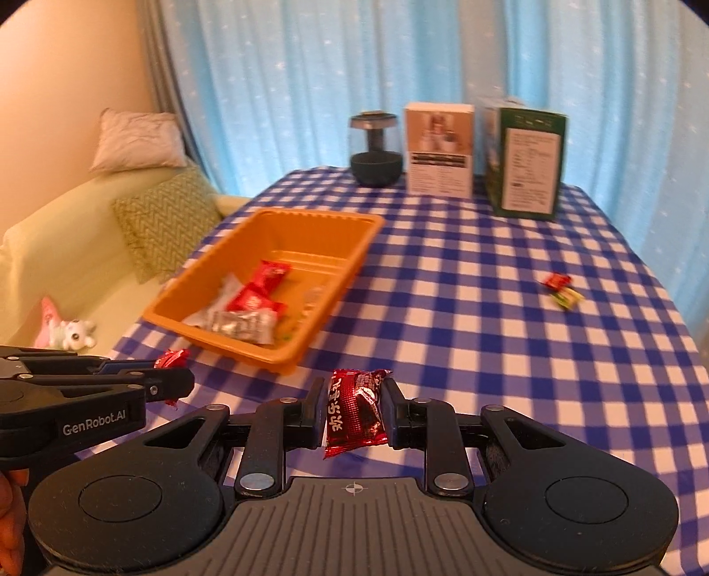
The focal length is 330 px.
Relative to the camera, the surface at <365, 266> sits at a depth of 18 inches.
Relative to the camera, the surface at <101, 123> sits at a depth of 40 inches.
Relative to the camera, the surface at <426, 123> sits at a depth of 22 inches.
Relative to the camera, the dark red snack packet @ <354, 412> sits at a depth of 5 inches.
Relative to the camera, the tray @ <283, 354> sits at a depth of 11 inches.
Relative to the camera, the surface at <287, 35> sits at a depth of 31 inches.
